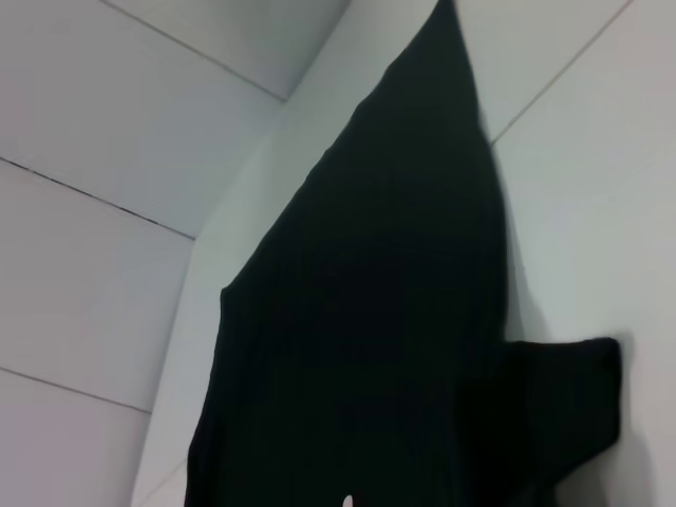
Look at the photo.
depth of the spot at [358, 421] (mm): 462
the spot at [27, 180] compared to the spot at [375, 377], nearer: spot at [375, 377]
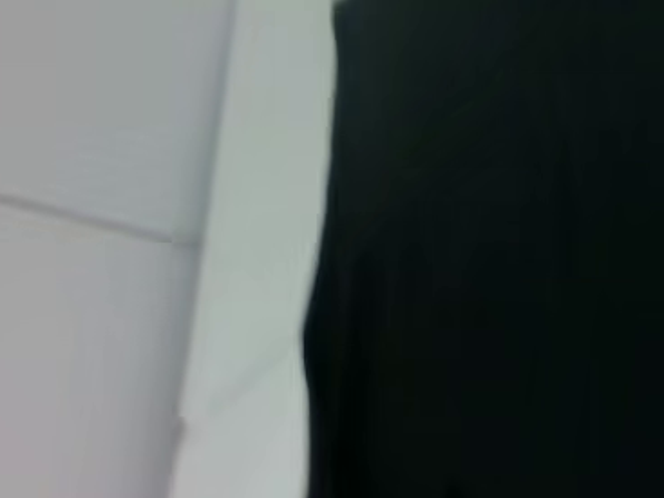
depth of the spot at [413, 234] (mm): 568
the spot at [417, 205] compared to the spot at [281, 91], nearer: spot at [417, 205]
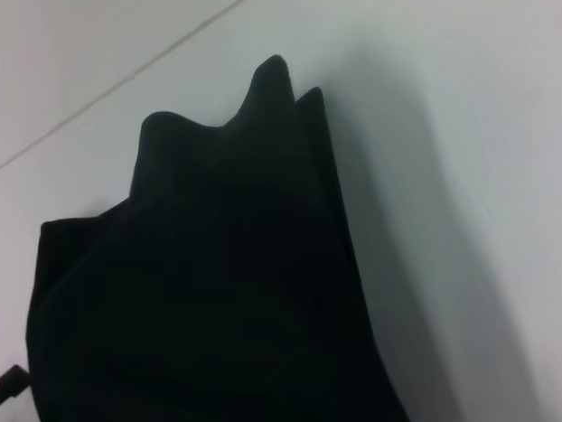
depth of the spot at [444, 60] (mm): 244
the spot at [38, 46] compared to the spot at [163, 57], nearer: spot at [163, 57]
